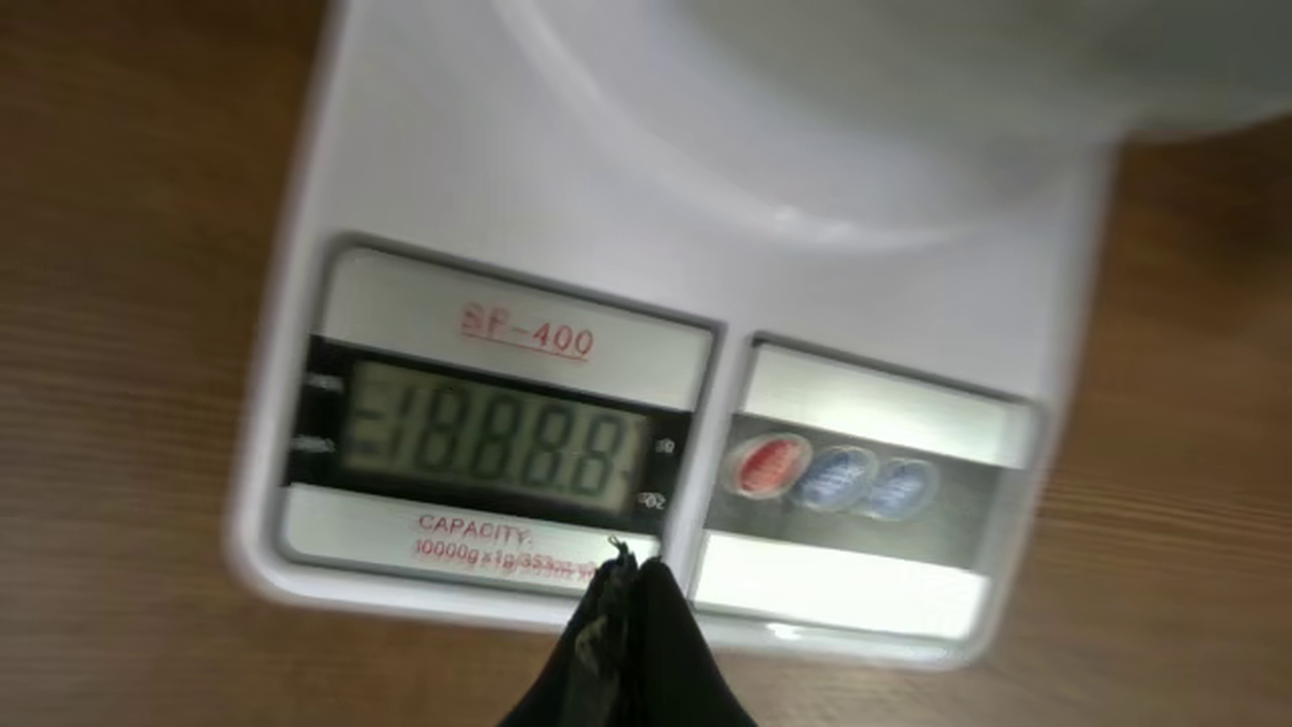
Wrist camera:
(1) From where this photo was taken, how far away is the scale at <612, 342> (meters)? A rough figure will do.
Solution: It's roughly 0.12 meters from the lens.
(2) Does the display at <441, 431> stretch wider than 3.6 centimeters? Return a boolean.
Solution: false
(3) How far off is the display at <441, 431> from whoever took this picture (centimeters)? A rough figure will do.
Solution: The camera is 11 centimeters from the display at <441, 431>.
